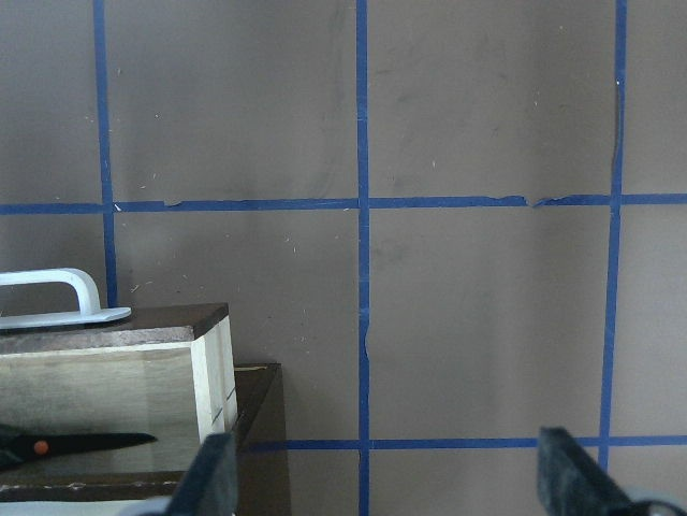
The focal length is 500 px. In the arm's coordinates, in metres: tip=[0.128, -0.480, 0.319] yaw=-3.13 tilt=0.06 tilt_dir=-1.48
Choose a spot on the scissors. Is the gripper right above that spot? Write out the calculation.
Scissors: pixel (19, 446)
Where the gripper would land: (363, 306)
Offset right in the image ≈ -0.249 m
Offset up in the image ≈ -0.078 m
Image right, in the arm's axes = (cos(yaw), sin(yaw)) = (cos(-3.13), sin(-3.13)) = (-1.000, -0.012)
Image up, in the arm's axes = (-sin(yaw), cos(yaw)) = (0.012, -1.000)
Move = offset right × image right + offset up × image up = -0.249 × (-1.000, -0.012) + (-0.078) × (0.012, -1.000) = (0.248, 0.081) m
Target = tip + move = (0.128, -0.480) + (0.248, 0.081) = (0.376, -0.399) m
Distance to move = √(0.248² + 0.081²) = 0.261 m
Lined up (within 0.02 m)? 0.261 ≥ 0.02, so no
